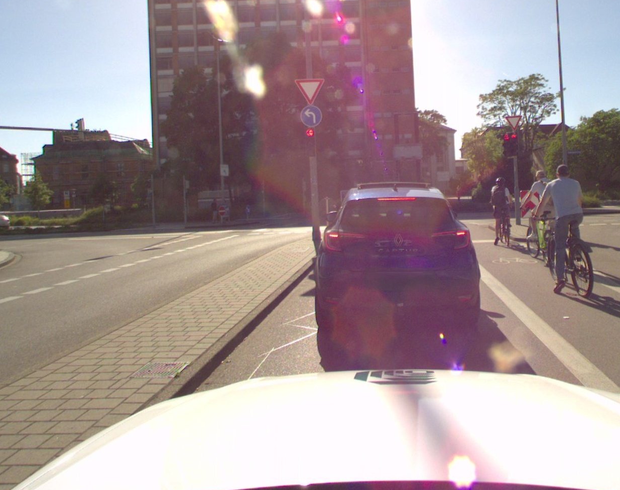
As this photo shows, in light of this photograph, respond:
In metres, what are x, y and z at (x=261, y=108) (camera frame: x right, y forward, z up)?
(-4.92, 52.44, 14.46)

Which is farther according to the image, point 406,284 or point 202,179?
point 202,179

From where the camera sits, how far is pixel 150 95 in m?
82.1

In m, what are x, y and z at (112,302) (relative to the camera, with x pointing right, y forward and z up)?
(-2.85, 8.04, -0.79)

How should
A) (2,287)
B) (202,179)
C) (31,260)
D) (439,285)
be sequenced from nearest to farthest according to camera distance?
(439,285), (2,287), (31,260), (202,179)

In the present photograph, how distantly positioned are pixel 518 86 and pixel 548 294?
66514mm

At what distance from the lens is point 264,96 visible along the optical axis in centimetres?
5058

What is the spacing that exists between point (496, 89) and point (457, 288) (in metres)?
65.0

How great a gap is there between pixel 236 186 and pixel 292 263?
49.7 metres

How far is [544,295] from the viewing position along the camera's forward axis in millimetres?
6600

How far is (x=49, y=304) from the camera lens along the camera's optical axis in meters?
8.19

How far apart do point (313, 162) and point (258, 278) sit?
149 feet

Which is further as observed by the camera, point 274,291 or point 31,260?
point 31,260

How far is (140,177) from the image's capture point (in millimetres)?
80818

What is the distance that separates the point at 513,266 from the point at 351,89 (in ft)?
176

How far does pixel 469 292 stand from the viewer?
4953mm

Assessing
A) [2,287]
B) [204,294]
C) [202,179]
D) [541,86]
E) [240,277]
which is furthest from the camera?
[541,86]

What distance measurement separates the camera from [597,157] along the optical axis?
39.2 m

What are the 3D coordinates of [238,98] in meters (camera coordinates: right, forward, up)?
(-7.21, 52.02, 15.33)

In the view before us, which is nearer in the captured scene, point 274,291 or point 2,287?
point 274,291

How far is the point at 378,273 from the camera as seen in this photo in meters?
5.11

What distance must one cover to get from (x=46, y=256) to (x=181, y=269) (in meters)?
8.37

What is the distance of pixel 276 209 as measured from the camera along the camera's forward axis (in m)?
53.4
